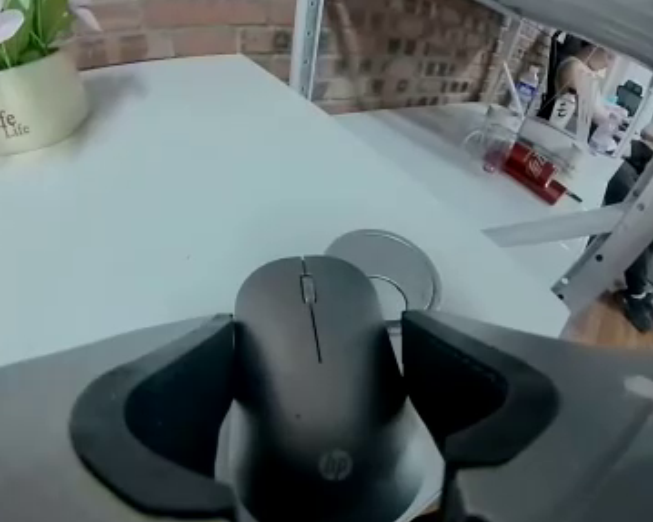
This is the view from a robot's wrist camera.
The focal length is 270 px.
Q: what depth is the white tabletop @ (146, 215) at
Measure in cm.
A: 14.7 cm
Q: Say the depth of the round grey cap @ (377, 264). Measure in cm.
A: 15.2 cm
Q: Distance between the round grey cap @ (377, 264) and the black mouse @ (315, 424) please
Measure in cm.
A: 9.1 cm
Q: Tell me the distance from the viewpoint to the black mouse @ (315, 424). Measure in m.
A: 0.080 m
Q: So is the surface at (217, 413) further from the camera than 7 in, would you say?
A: no
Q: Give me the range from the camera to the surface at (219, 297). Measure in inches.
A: 5.0 in
